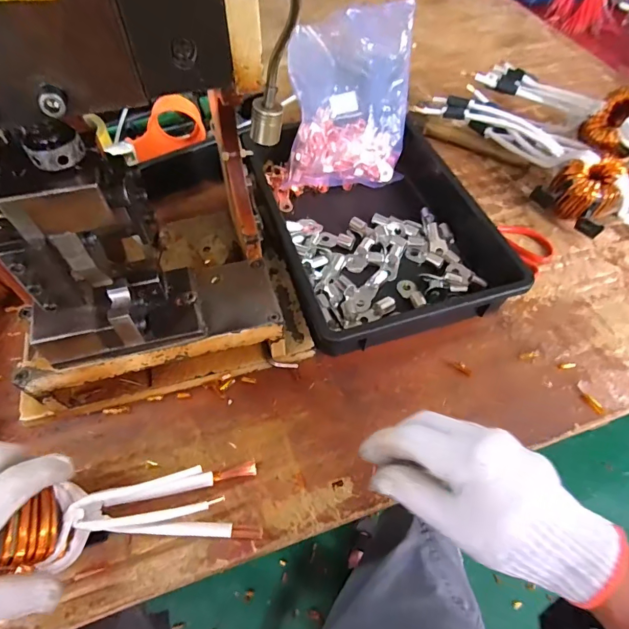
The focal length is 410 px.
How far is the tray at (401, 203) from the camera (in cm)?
53.4
